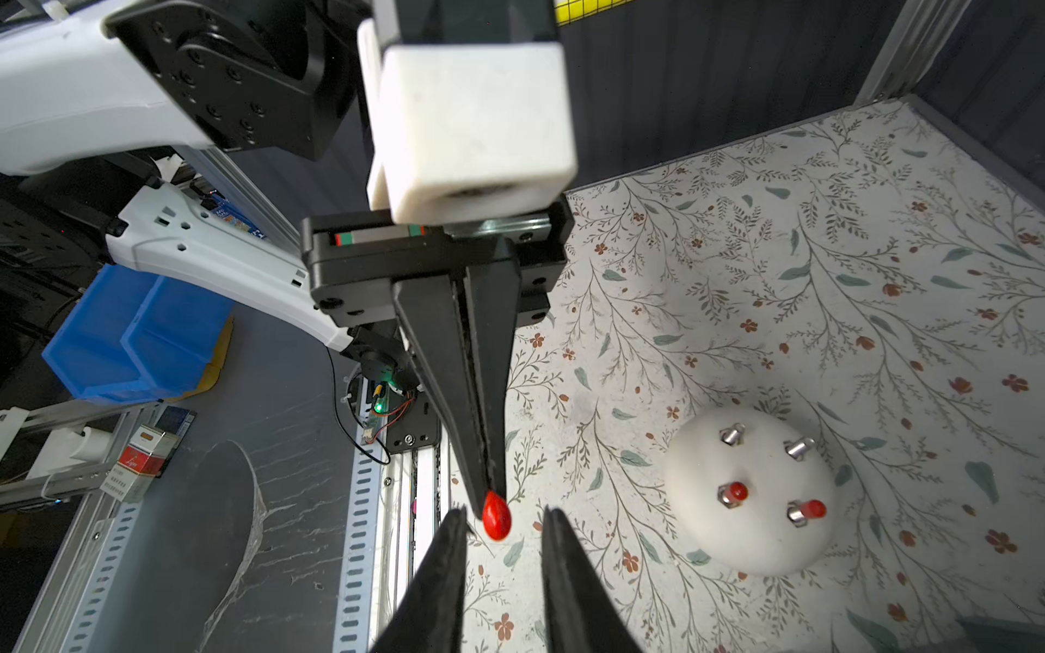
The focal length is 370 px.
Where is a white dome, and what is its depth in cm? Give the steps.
Pixel: (755, 544)
Edges: (708, 553), (793, 427)
Size in pixels = √((793 − 708)² + (553 − 427)²) = 152 px
Actual size ≈ 10.9 cm
Distance = focal length × actual size / size in pixels = 370 × 10.9 / 152 = 26.5 cm
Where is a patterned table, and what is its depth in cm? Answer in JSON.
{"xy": [791, 254], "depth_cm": 45.7}
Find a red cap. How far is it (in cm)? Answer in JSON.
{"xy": [496, 516], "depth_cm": 12.3}
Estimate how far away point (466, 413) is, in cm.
12.4
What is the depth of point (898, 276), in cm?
41.1
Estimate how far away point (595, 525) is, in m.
0.370
